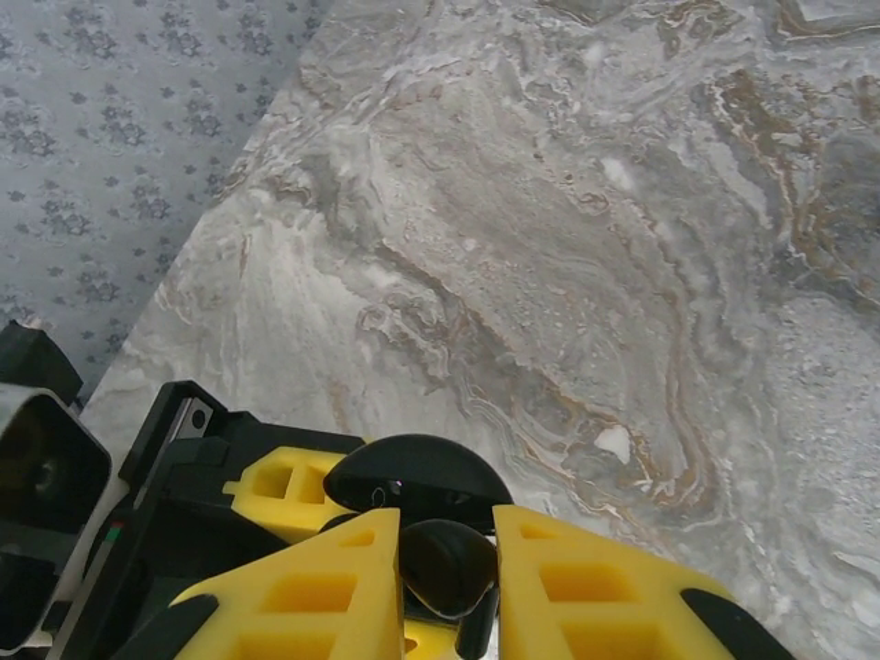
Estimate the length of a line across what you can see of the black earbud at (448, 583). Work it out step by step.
True span ~ 1.5 cm
Edge pixels: (448, 521), (448, 619)
Span in pixels = 619 - 521 = 98 px
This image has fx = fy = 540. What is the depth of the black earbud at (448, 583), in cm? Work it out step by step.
Depth = focal length * true span / span in pixels = 540 * 1.5 / 98 = 8.3 cm
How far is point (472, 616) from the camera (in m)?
0.096
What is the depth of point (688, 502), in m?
0.278
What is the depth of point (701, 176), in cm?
33.0
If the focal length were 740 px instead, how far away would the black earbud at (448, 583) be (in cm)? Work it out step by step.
Depth = focal length * true span / span in pixels = 740 * 1.5 / 98 = 11.3 cm
